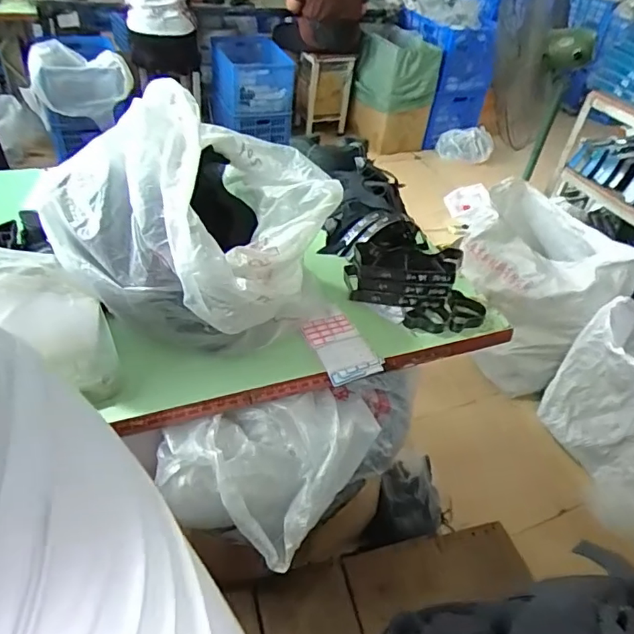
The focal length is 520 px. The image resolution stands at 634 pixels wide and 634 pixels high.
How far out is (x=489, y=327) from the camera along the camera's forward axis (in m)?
1.280

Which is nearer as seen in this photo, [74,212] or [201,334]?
[74,212]

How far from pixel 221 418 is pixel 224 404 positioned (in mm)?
34

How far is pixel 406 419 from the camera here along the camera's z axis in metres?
1.213

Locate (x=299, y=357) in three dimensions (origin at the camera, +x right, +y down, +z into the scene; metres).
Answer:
(-0.037, 0.085, 1.108)

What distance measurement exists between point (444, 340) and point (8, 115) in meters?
2.312

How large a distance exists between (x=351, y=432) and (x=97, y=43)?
217.0 cm

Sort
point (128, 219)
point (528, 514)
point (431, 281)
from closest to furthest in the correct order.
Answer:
point (128, 219) < point (431, 281) < point (528, 514)

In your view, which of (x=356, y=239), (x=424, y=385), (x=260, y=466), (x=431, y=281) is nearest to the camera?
(x=260, y=466)

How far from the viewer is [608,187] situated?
1965 millimetres

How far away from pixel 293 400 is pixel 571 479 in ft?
4.118

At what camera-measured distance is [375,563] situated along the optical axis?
148.2cm

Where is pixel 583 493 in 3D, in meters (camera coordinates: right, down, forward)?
(0.903, 0.598, 1.769)

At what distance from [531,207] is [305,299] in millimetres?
1395

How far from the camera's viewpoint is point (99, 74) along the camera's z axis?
2265 mm

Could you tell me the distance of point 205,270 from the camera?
89.0cm

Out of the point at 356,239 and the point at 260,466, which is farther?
the point at 356,239

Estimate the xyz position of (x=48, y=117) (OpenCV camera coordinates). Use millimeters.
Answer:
(-1258, -932, 2446)

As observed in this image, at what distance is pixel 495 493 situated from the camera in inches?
69.58

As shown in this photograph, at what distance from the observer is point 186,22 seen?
2548 millimetres

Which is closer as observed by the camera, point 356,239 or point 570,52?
point 356,239

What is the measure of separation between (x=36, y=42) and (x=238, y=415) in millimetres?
2033

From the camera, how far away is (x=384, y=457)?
3.894 ft
